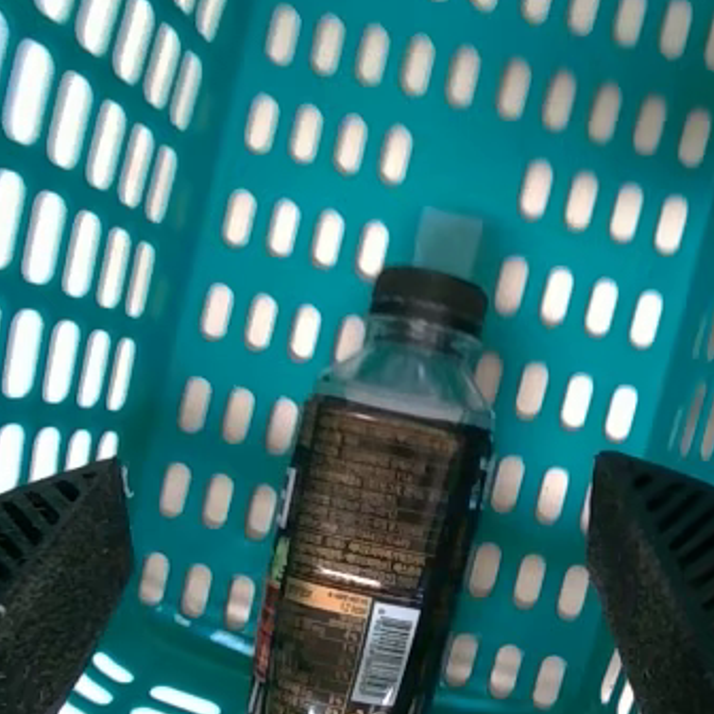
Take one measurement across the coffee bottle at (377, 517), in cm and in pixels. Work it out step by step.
Actual size ≈ 6.0 cm
Edges: (283, 495), (469, 539)
Size in the image = √((469 − 283)² + (539 − 495)²) = 191 px
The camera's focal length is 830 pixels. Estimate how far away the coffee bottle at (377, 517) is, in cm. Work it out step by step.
Distance = focal length × actual size ÷ size in the image = 830 × 6.0 ÷ 191 = 26.1 cm
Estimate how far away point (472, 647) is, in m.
0.319
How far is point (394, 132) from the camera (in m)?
0.300
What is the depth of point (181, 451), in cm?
31.6
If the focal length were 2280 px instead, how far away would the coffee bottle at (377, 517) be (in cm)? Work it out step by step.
Distance = focal length × actual size ÷ size in the image = 2280 × 6.0 ÷ 191 = 71.6 cm
